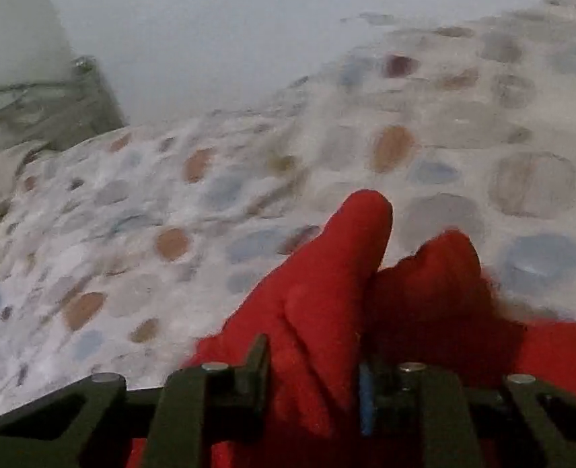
Answer this for the image: the bed cover located at (x=476, y=138) closer to the camera than point (x=175, y=223)? (Y/N)
=> Y
Answer this for the image: point (x=419, y=165) closer to the camera than point (x=283, y=140)? (Y/N)
=> Y
Answer this for the image: point (x=305, y=36) closer to the camera than point (x=1, y=328)? (Y/N)
=> N
